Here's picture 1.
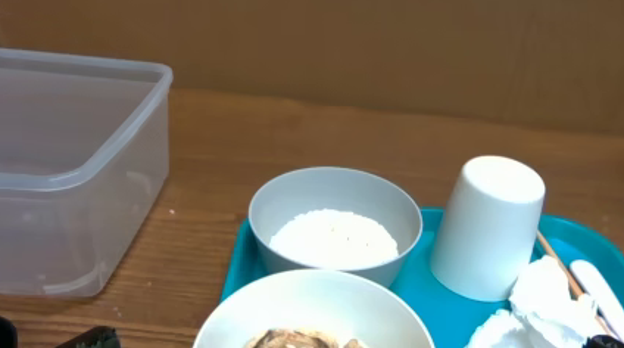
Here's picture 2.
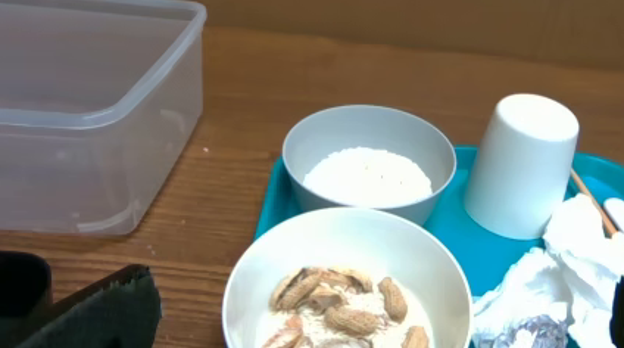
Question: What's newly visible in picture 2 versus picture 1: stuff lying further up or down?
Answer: down

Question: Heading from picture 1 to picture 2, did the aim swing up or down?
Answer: down

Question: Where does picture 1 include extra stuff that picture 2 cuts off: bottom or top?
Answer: top

